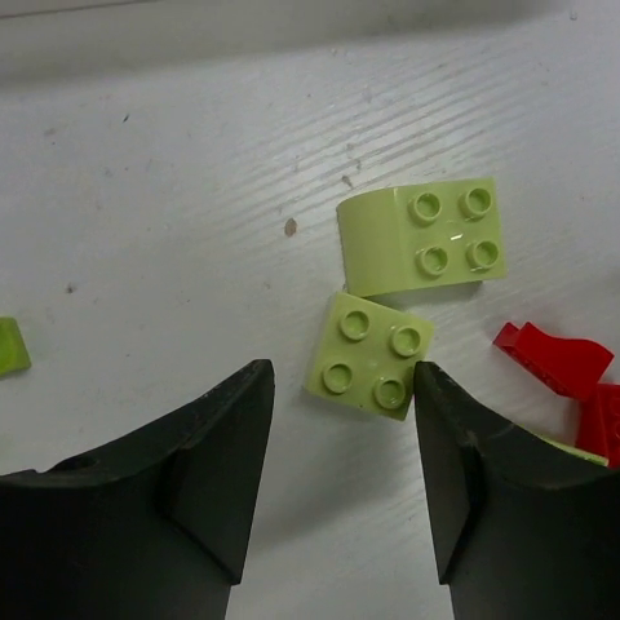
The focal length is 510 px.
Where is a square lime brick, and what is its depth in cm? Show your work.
Pixel: (371, 353)
Endpoints: (352, 406), (385, 306)
Size in pixels = √((385 - 352)² + (406 - 306)²) = 105 px
Actual size ≈ 3.1 cm
Distance = focal length · actual size / size in pixels = 510 · 3.1 / 105 = 15.1 cm
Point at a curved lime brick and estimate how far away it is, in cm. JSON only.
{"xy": [424, 237], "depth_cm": 15.2}
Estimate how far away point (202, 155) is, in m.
0.162
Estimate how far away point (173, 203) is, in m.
0.160
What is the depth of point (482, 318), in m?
0.176
